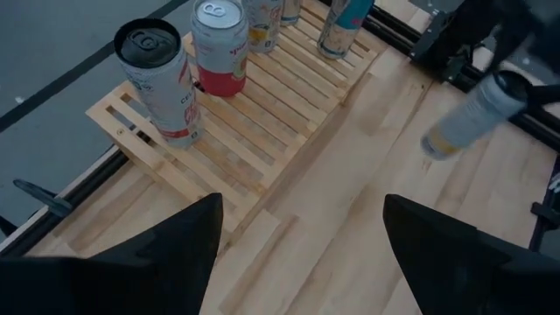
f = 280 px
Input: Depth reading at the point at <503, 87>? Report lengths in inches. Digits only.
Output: 13.8
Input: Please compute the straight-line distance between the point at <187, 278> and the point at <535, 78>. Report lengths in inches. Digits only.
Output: 38.8
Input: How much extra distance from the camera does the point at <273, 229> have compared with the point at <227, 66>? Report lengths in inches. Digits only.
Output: 6.7
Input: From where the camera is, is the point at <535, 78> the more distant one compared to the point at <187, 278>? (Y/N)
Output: Y
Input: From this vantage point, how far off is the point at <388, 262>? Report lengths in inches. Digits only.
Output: 20.4
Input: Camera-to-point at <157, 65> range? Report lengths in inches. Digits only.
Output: 9.3
